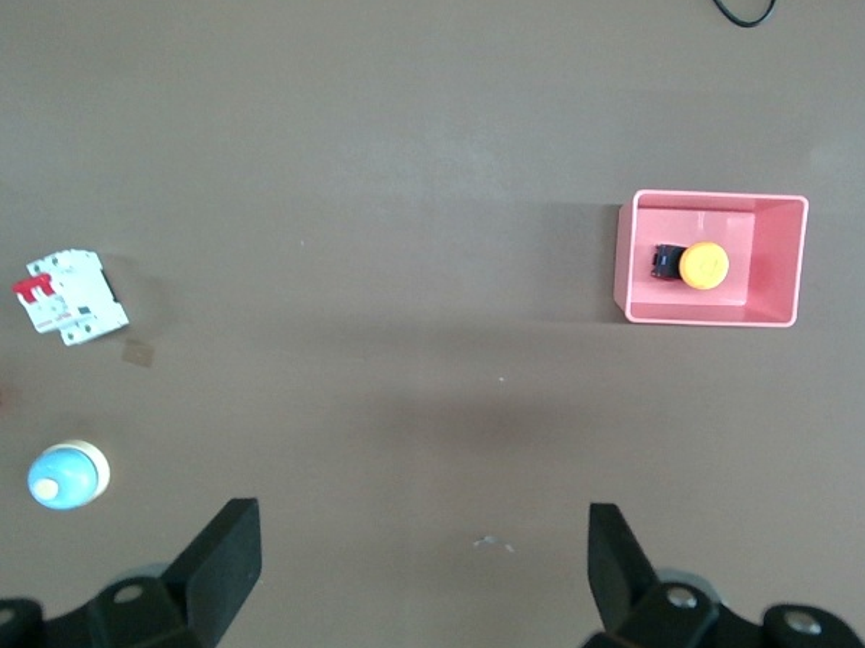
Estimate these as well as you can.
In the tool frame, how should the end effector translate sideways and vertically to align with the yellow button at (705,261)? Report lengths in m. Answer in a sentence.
The alignment correction needed for the yellow button at (705,261) in the tool frame is 0.205 m right and 0.068 m up.
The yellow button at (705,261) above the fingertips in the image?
Yes.
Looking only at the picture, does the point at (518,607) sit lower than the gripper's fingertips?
Yes.
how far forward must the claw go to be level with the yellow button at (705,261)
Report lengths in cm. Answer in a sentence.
The remaining forward travel before the fingers are even with the yellow button at (705,261) is 29.2 cm.
